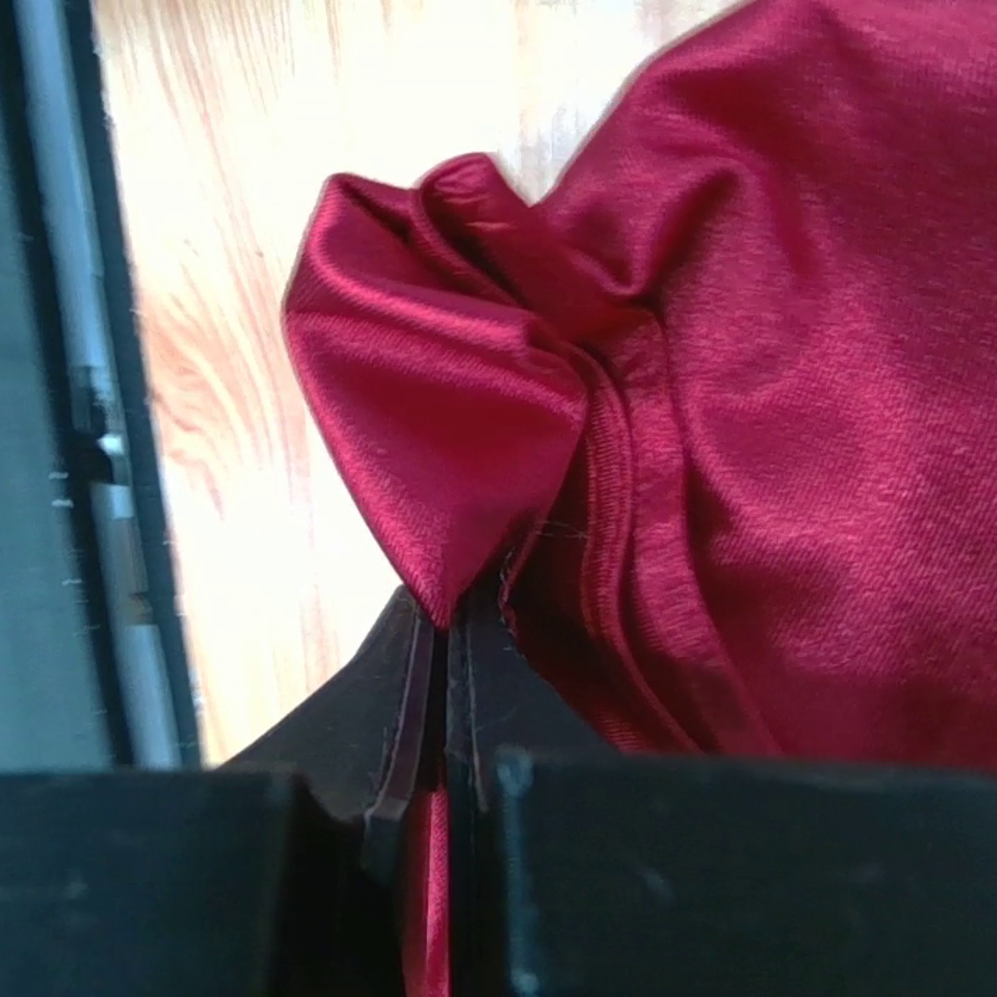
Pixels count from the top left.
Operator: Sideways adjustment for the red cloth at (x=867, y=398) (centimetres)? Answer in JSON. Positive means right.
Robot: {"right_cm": 5.2}
